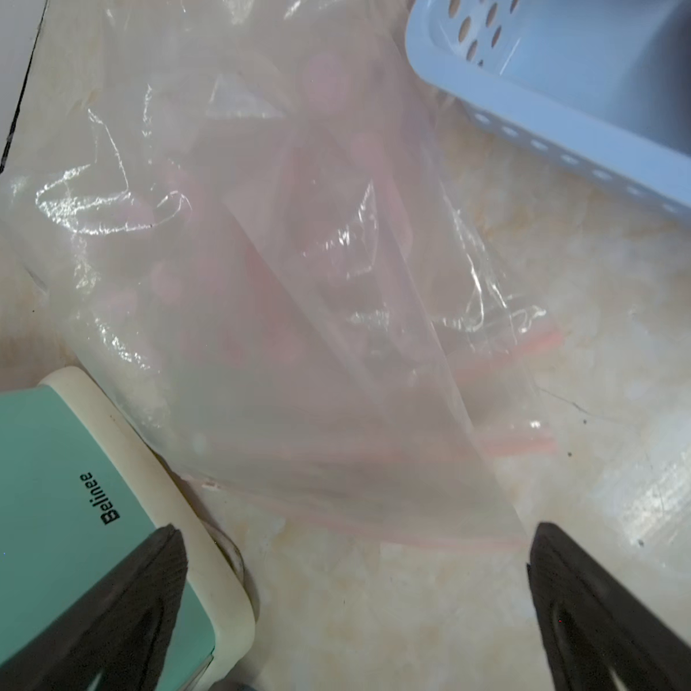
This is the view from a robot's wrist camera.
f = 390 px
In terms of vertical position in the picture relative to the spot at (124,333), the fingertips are further down.
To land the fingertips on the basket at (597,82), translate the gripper 115 mm to the right, 104 mm up and 147 mm forward.
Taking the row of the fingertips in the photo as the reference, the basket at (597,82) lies above it.
